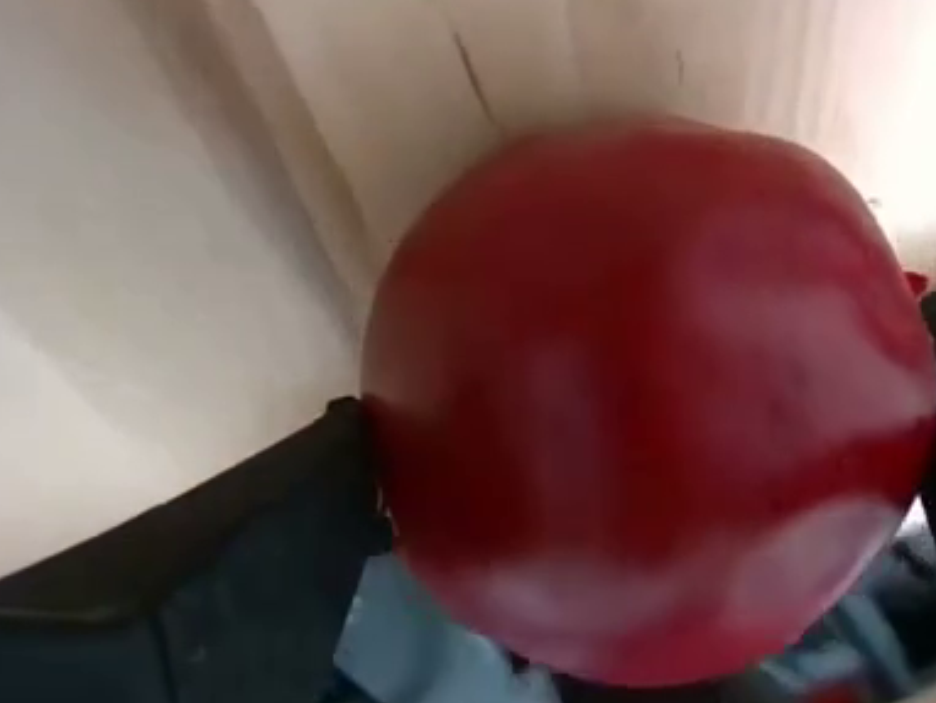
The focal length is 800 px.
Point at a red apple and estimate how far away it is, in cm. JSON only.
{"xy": [650, 375], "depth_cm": 8.3}
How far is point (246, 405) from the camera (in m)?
0.145
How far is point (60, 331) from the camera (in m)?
0.119
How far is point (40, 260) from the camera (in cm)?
11.1
